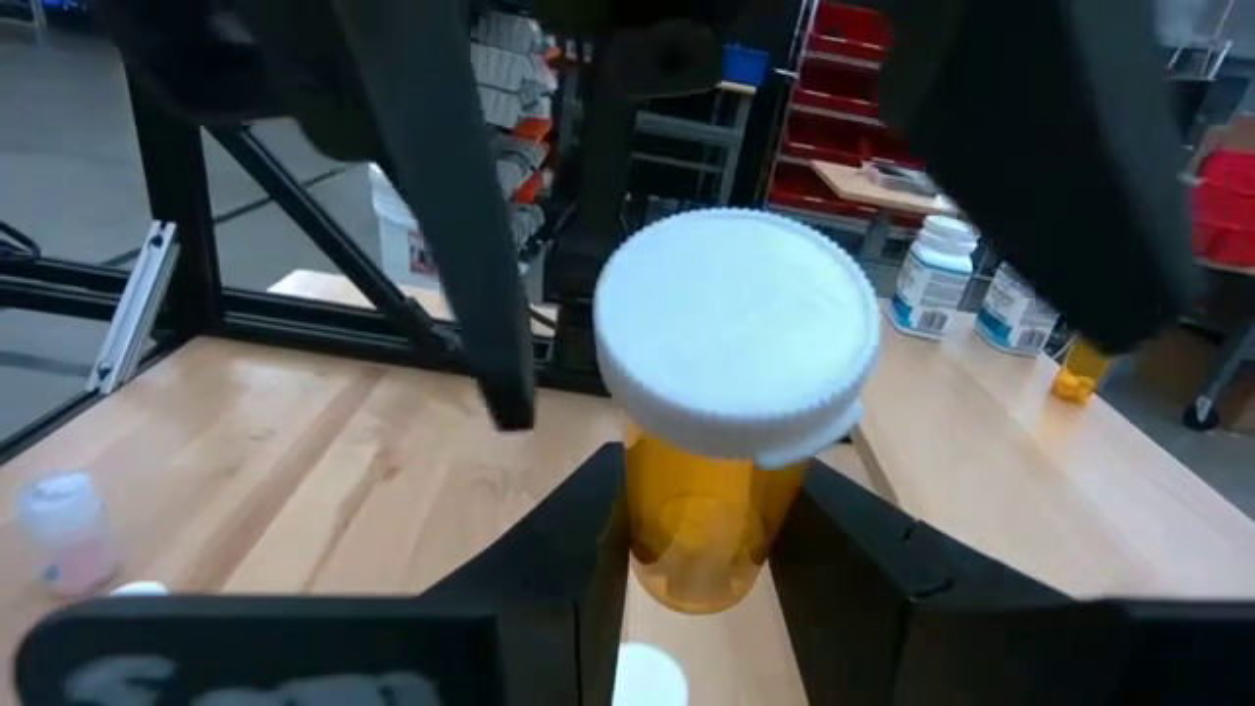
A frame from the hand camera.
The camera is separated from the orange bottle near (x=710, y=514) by 3 inches.
